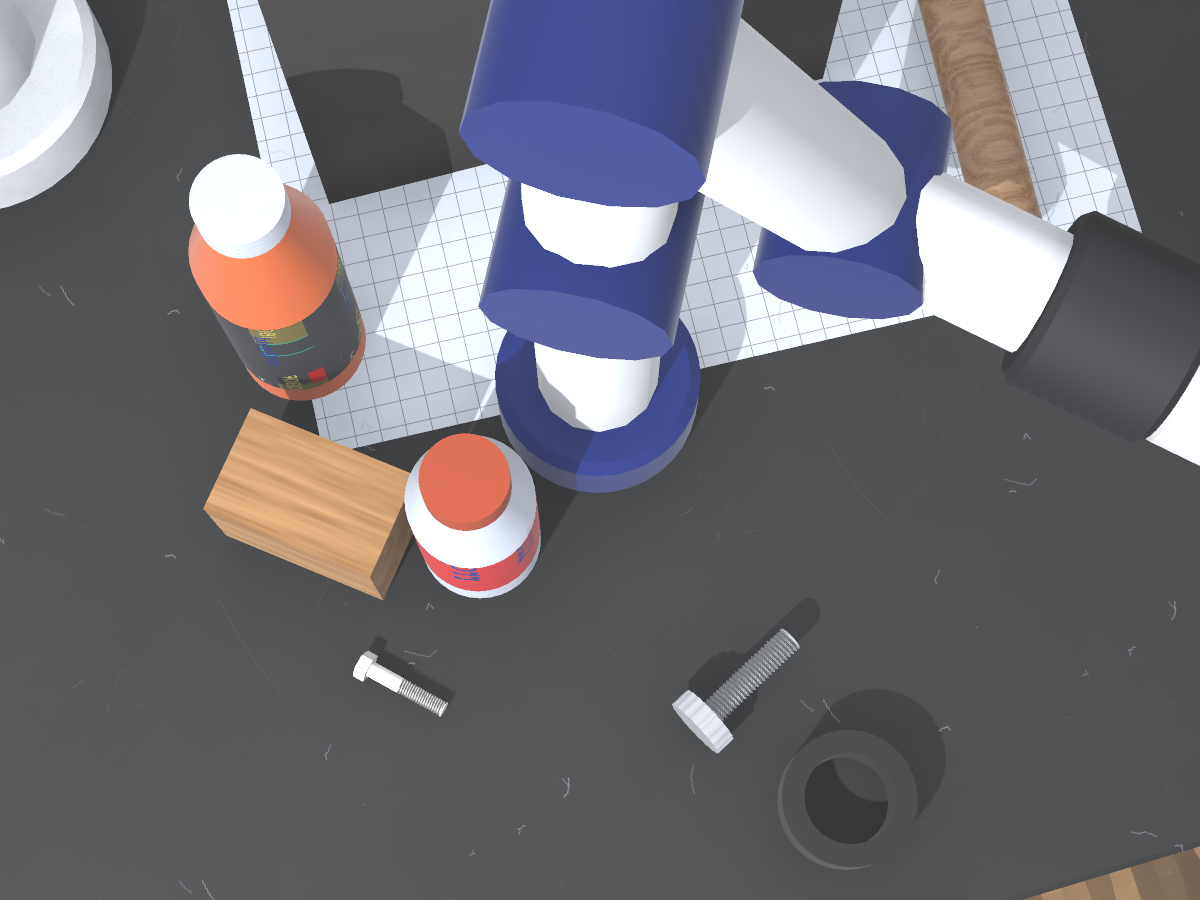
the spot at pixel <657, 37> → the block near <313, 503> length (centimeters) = 31.9
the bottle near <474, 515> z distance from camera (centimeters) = 67.2
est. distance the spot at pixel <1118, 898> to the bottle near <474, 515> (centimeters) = 87.2
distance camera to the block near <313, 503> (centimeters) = 72.7
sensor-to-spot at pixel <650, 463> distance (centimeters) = 74.9
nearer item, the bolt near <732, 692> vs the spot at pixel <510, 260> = spot at pixel <510, 260>
